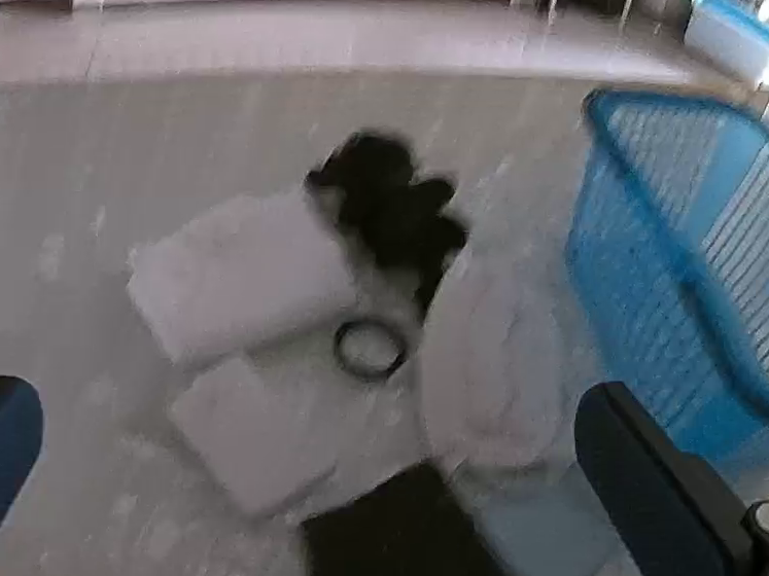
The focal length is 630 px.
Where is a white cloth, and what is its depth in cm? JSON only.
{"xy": [256, 270], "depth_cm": 37.7}
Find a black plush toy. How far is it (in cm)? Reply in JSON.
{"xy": [399, 218], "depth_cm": 41.4}
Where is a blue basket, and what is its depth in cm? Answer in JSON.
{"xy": [697, 325], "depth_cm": 24.7}
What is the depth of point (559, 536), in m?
0.288
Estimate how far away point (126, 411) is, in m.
0.345
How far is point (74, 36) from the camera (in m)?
1.522
